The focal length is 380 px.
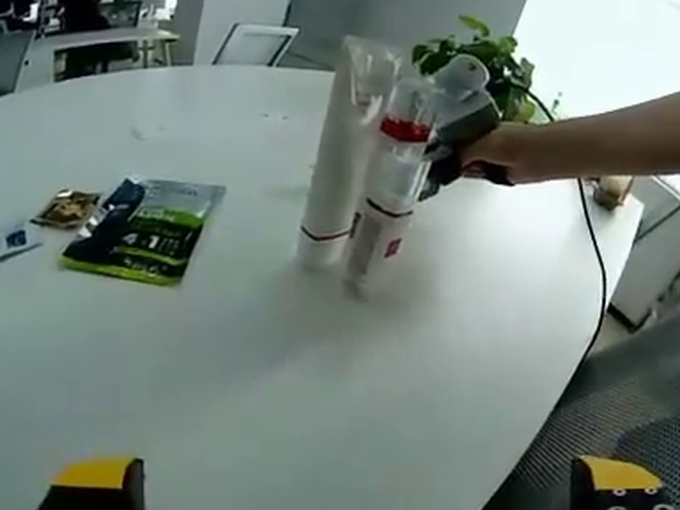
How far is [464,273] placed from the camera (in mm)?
374

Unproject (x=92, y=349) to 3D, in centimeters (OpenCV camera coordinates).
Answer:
(-16.2, 5.6, 19.9)

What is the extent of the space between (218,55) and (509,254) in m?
1.13

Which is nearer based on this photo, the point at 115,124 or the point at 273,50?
the point at 115,124

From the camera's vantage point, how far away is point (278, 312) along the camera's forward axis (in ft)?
0.88

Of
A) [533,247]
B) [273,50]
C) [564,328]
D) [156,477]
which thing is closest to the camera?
[156,477]

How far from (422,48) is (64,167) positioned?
0.97m

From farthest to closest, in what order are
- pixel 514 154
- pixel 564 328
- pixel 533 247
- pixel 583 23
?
pixel 583 23, pixel 533 247, pixel 564 328, pixel 514 154

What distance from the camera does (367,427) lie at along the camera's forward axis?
0.680ft

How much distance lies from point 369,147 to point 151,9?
18.400 ft

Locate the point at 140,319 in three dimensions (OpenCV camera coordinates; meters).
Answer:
(-0.139, 0.041, 0.230)

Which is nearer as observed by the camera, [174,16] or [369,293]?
[369,293]

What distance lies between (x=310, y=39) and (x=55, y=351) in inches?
145.60

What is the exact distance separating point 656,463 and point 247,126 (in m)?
0.65

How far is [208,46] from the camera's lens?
2.42m

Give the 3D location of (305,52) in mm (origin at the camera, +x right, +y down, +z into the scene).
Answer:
(-353, -2004, 3288)

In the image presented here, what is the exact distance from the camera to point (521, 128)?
1.003 feet

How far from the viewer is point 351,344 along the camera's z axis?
26.0 cm

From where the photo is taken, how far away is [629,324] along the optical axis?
1.90 metres

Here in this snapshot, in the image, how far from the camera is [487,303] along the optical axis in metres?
0.34

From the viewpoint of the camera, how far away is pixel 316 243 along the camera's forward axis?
0.30m

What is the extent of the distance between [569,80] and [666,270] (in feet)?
4.49

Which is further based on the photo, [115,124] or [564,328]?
[115,124]
